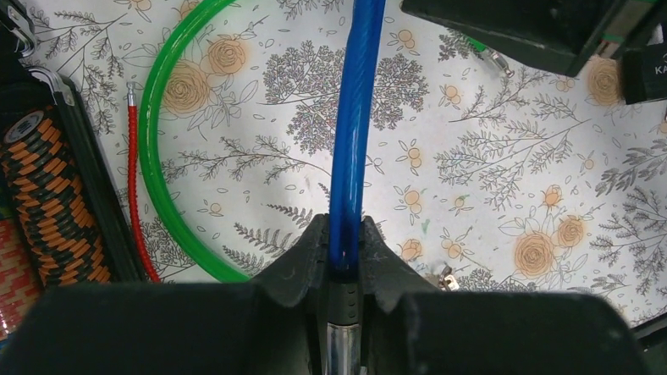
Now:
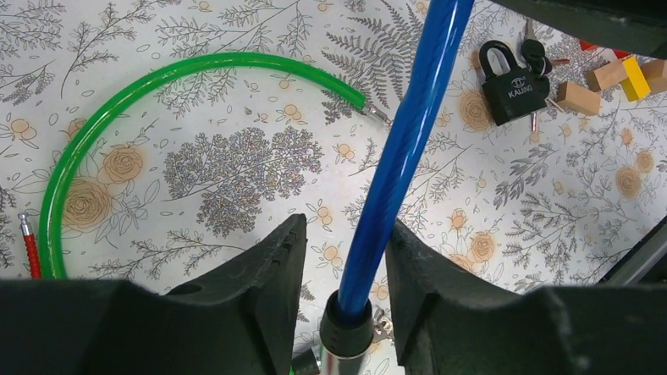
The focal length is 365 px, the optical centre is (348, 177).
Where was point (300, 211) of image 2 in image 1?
[391, 146]
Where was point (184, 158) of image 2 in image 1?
[286, 64]
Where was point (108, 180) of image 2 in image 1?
[210, 70]
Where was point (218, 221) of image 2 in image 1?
[308, 137]
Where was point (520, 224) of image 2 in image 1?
[619, 219]
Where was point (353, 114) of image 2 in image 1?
[469, 56]
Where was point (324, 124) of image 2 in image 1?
[436, 60]
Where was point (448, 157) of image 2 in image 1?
[559, 127]
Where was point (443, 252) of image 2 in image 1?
[527, 227]
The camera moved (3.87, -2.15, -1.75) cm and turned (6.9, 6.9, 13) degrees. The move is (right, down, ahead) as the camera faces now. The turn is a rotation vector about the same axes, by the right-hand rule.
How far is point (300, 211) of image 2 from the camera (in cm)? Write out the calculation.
Same point in image 1: (391, 146)
Lens distortion: small
With the camera's turn undone = (391, 146) rotated by (-6.9, -6.9, -13) degrees = (344, 186)
Shift in x = 344 - 300 = 44 px
Pixels from centre = 344 - 348 = -4 px
Depth = (focal length * move right - pixels from centre * move ahead) / shift = (365 * 3.87 - (-4) * (-1.75)) / 44 = (1412.55 - 7) / 44 = 1405.55 / 44 = 31.9 cm
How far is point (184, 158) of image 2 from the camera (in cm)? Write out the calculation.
Same point in image 1: (286, 64)
Lens distortion: small
With the camera's turn undone = (286, 64) rotated by (-6.9, -6.9, -13) degrees = (223, 129)
Shift in x = 223 - 184 = 39 px
Pixels from centre = 223 - 348 = -125 px
Depth = (focal length * move right - pixels from centre * move ahead) / shift = (365 * 3.87 - (-125) * (-1.75)) / 39 = (1412.55 - 218.75) / 39 = 1193.8 / 39 = 30.6 cm
